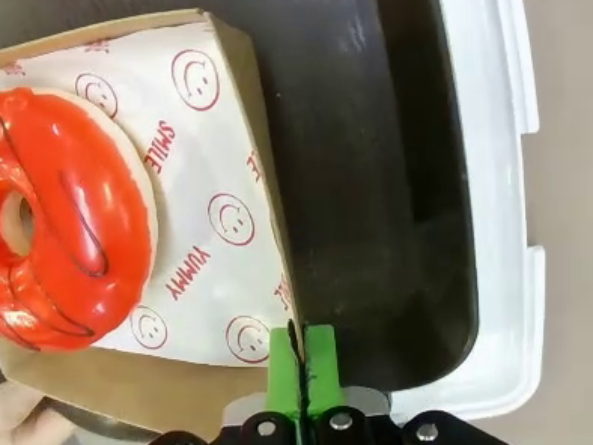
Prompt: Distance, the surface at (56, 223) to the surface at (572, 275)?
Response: 45.6 cm.

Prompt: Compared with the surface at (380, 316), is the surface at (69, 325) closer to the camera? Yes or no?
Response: Yes.

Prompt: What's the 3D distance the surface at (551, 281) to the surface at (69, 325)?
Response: 43.6 cm.

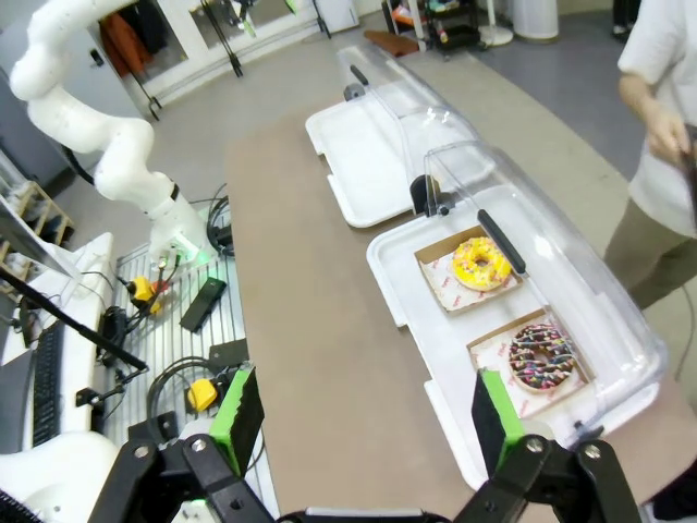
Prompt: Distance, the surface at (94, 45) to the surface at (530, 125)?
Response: 356.4 cm.

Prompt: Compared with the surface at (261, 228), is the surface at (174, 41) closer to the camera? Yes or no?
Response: No.

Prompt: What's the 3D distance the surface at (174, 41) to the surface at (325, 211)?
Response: 366.9 cm.

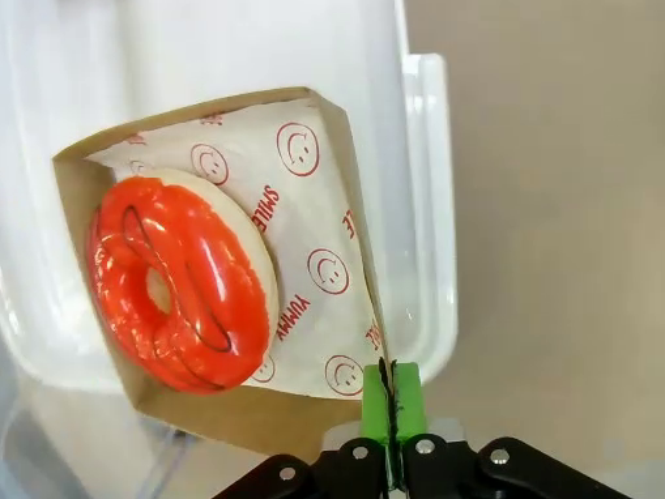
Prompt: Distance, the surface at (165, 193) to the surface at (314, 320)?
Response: 6.9 cm.

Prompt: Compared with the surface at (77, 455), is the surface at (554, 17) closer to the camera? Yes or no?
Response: Yes.

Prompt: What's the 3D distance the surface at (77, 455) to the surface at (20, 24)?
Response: 34.2 cm.

